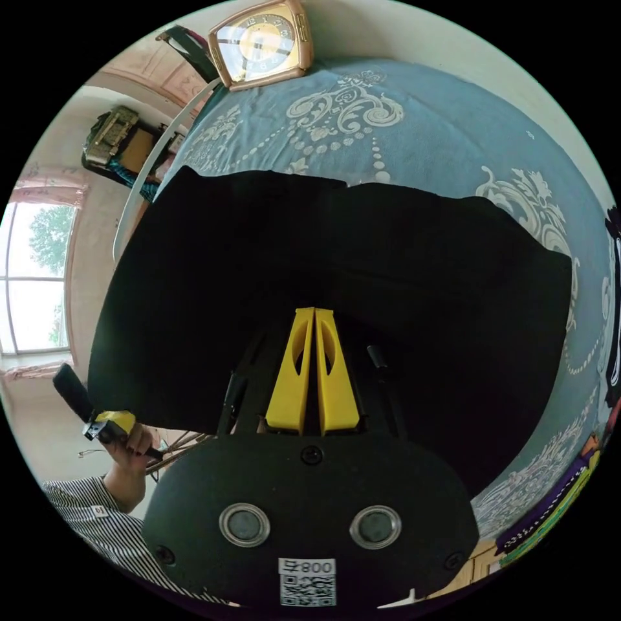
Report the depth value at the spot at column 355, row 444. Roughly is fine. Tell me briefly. The spot at column 355, row 444 appears at a camera distance of 5 centimetres.
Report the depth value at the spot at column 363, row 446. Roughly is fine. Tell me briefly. The spot at column 363, row 446 appears at a camera distance of 5 centimetres.
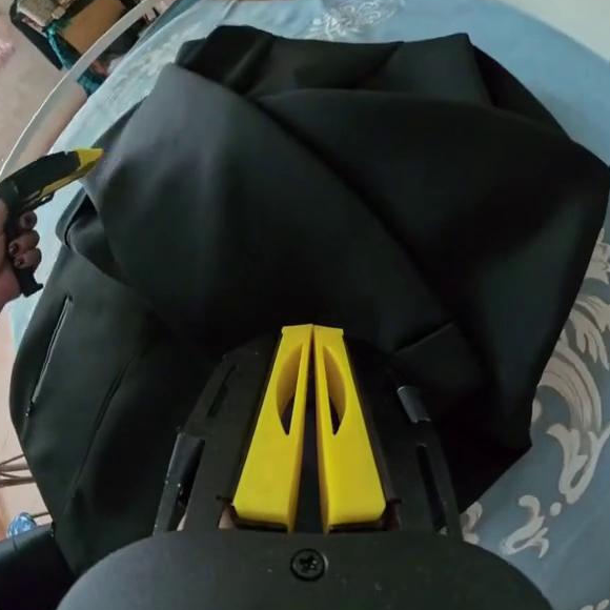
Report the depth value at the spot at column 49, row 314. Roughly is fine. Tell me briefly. The spot at column 49, row 314 appears at a camera distance of 48 centimetres.
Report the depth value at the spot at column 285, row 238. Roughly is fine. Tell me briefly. The spot at column 285, row 238 appears at a camera distance of 26 centimetres.
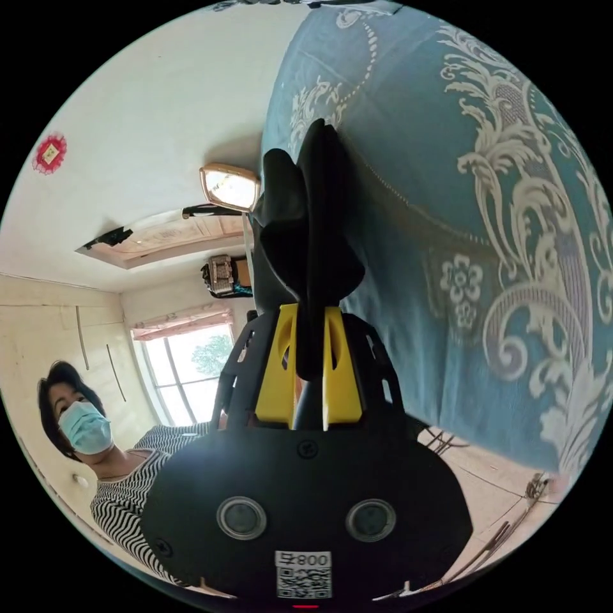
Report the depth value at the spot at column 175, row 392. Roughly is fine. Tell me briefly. The spot at column 175, row 392 appears at a camera distance of 403 centimetres.
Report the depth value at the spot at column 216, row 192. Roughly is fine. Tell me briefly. The spot at column 216, row 192 appears at a camera distance of 121 centimetres.
